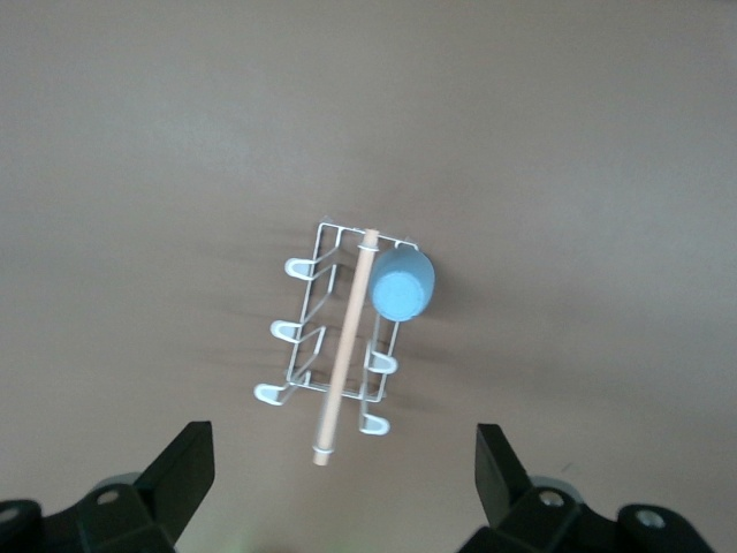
1. distance camera the surface at (97, 501)
Give it in m. Round it.
0.10 m
2. distance camera the surface at (684, 21)
Give it in m. Round it.
0.56 m
3. distance camera the surface at (394, 505)
Give it in m. Round it.
0.67 m
4. distance camera the surface at (171, 439)
Give it in m. Round it.
0.65 m
5. distance camera the surface at (157, 43)
Give it in m. Round it.
0.56 m
6. distance camera the surface at (517, 260)
Give it in m. Round it.
0.61 m
7. distance camera the surface at (547, 464)
Give it in m. Round it.
0.65 m
